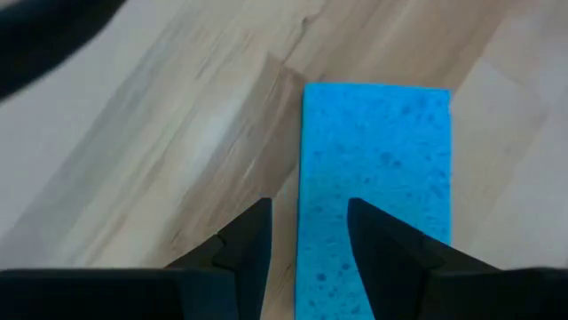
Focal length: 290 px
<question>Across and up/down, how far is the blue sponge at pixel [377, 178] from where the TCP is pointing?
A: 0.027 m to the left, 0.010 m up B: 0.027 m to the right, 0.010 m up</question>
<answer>B</answer>
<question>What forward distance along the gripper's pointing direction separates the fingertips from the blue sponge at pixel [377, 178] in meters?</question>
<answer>0.011 m</answer>
